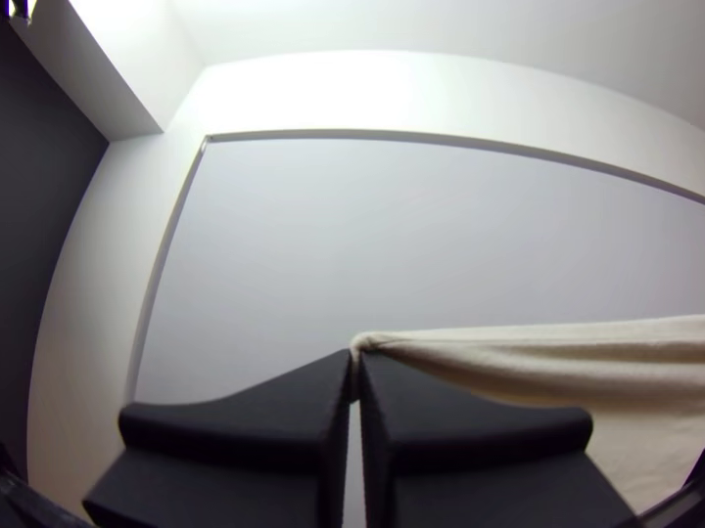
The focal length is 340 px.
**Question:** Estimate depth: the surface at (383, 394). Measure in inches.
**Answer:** 2.4 inches.

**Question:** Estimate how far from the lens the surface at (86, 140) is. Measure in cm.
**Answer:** 93.7 centimeters.

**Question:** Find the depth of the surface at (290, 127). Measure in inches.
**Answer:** 35.9 inches.

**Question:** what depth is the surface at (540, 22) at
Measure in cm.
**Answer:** 74.9 centimeters.

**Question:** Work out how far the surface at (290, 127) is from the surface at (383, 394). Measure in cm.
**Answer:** 96.7 centimeters.

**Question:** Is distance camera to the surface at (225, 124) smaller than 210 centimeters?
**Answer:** Yes.

